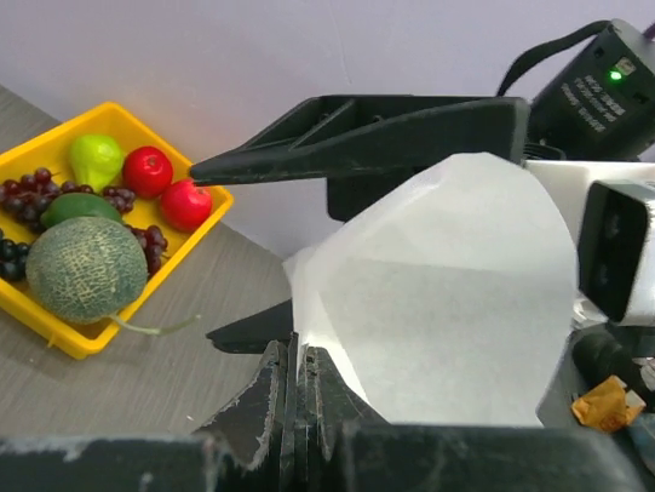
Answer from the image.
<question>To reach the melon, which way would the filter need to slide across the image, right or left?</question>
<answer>Left.</answer>
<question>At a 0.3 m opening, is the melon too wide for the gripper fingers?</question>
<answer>No.</answer>
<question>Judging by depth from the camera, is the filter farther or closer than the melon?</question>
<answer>Closer.</answer>
